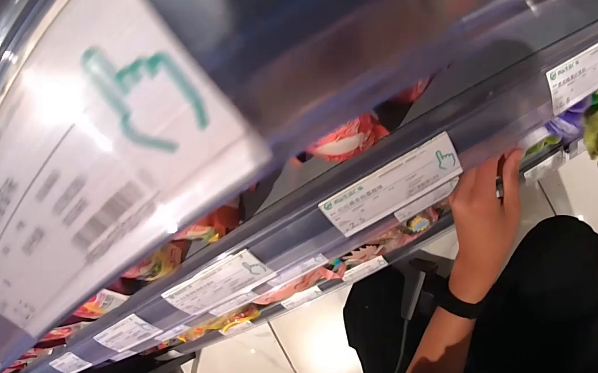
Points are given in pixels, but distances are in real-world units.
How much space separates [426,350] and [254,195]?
0.977 feet

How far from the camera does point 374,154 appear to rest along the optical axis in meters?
0.22

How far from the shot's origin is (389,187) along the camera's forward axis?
230mm

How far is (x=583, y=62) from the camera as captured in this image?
17.7cm

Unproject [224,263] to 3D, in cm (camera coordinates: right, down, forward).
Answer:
(-5.8, 5.8, 26.0)

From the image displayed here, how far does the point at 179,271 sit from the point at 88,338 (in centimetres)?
18.9

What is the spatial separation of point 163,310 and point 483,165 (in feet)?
1.07

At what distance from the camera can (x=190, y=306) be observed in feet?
0.95

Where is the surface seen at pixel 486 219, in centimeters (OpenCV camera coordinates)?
(17.7, 3.1, 29.9)

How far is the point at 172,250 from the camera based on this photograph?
0.26 metres

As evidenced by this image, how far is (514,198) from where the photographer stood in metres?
0.31

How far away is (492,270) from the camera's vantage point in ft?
1.05

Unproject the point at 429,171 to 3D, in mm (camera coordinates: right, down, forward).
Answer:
(87, -11, 225)

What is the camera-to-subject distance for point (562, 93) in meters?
0.19

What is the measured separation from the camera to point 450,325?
1.169ft
